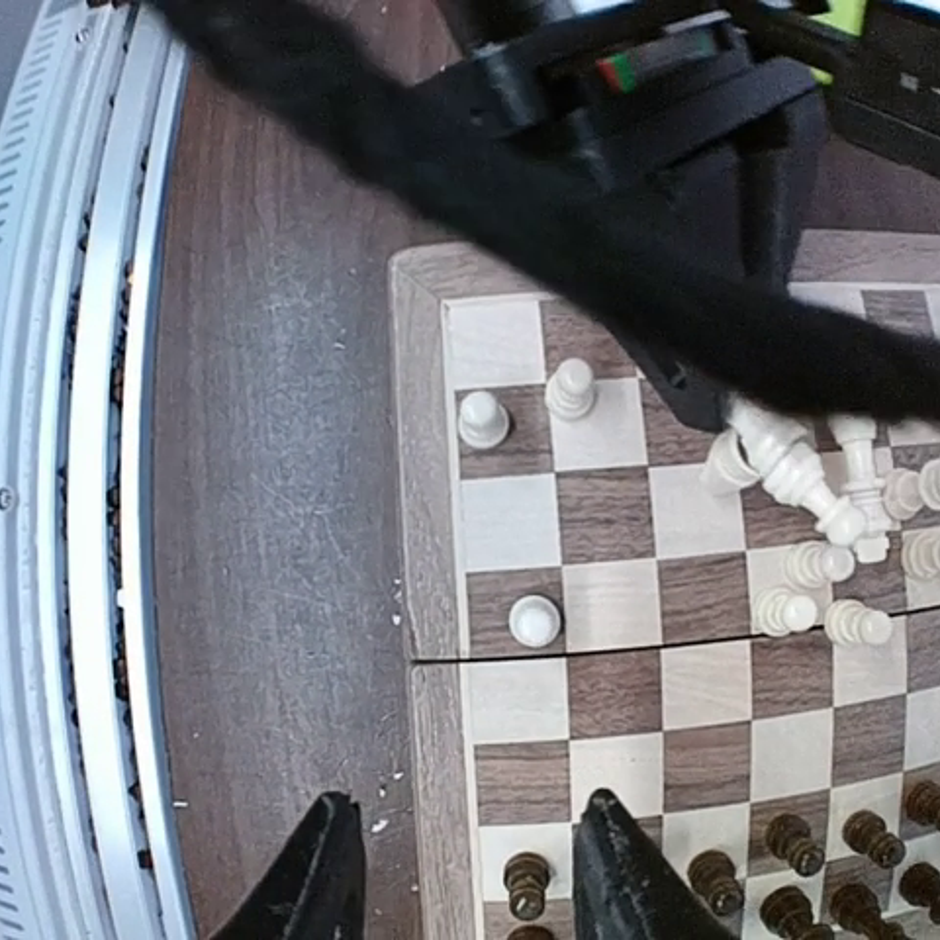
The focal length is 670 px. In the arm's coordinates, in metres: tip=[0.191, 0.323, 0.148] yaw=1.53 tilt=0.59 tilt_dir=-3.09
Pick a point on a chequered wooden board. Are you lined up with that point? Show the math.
Chequered wooden board: pixel (588, 514)
Going straight down, the gripper lands at: (491, 697)
Error right in the picture ≈ 0.033 m
Error up in the picture ≈ 0.058 m
Picture right, in the arm's axes = (cos(yaw), sin(yaw)) = (cos(1.53), sin(1.53)) = (0.041, 0.999)
Picture up, in the arm's axes = (-sin(yaw), cos(yaw)) = (-0.999, 0.041)
Move = error right × picture right + error up × picture up = 0.033 × (0.041, 0.999) + 0.058 × (-0.999, 0.041) = (-0.057, 0.035) m
Target = tip + move = (0.191, 0.323) + (-0.057, 0.035) = (0.134, 0.358) m
Distance to move = √((-0.057)² + 0.035²) = 0.067 m
Lined up (within 0.02 m)? 0.067 ≥ 0.02, so no
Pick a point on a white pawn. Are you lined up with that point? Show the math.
White pawn: pixel (482, 416)
Going straight down, the gripper lands at: (491, 697)
Error right in the picture ≈ 0.000 m
Error up in the picture ≈ 0.086 m
Picture right, in the arm's axes = (cos(yaw), sin(yaw)) = (cos(1.53), sin(1.53)) = (0.041, 0.999)
Picture up, in the arm's axes = (-sin(yaw), cos(yaw)) = (-0.999, 0.041)
Move = error right × picture right + error up × picture up = 0.000 × (0.041, 0.999) + 0.086 × (-0.999, 0.041) = (-0.086, 0.004) m
Target = tip + move = (0.191, 0.323) + (-0.086, 0.004) = (0.105, 0.327) m
Distance to move = √((-0.086)² + 0.004²) = 0.086 m
Lined up (within 0.02 m)? 0.086 ≥ 0.02, so no
